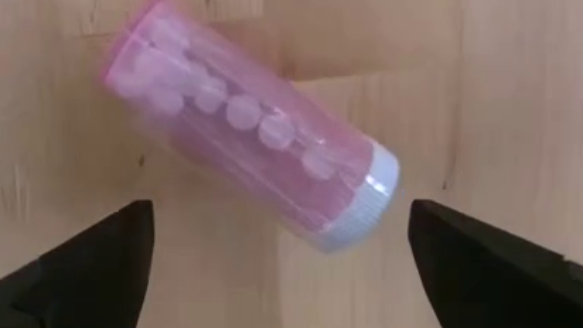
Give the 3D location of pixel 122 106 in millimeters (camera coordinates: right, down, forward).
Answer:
(-41, -14, 105)

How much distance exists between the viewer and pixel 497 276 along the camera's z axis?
0.256ft

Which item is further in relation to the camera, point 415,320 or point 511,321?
point 415,320

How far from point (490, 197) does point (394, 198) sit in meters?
0.027

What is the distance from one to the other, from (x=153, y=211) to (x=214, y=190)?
0.055 feet

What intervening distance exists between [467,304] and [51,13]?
10.4 cm

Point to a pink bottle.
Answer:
(246, 122)

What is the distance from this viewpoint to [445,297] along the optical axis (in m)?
0.091

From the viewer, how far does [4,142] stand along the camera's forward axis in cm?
10.2

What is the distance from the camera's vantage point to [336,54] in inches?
4.39

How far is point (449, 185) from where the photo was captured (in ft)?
0.421

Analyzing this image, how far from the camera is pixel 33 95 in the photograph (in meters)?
0.100

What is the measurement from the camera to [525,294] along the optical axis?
0.073 meters

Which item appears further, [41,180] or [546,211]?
[546,211]

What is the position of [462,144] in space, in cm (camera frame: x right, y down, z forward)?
(4.4, -0.5, 12.5)

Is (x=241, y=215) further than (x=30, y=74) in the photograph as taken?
Yes

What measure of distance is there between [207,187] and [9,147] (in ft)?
0.164

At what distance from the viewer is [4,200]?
0.106 metres
